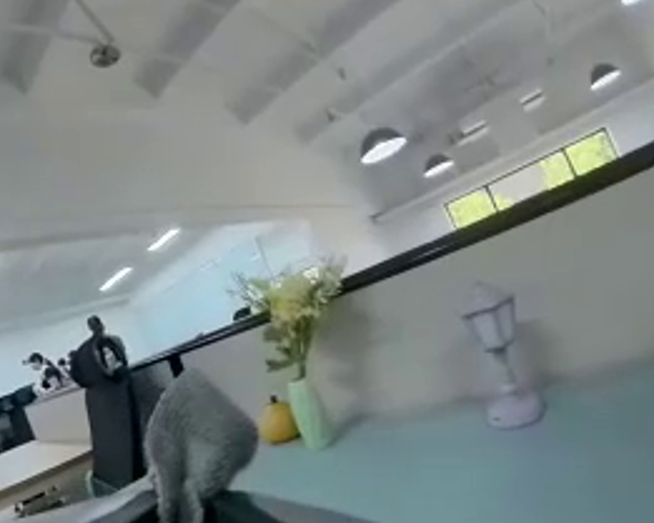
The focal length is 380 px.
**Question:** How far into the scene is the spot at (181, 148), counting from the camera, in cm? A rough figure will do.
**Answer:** 357cm.

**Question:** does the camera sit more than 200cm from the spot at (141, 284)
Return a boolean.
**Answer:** True

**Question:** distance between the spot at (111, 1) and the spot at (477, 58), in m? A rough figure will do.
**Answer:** 4.74m.

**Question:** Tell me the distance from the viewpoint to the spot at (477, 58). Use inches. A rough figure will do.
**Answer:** 204in.

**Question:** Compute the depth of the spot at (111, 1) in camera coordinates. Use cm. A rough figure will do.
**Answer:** 225cm.

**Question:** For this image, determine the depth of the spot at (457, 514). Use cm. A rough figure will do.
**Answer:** 33cm.

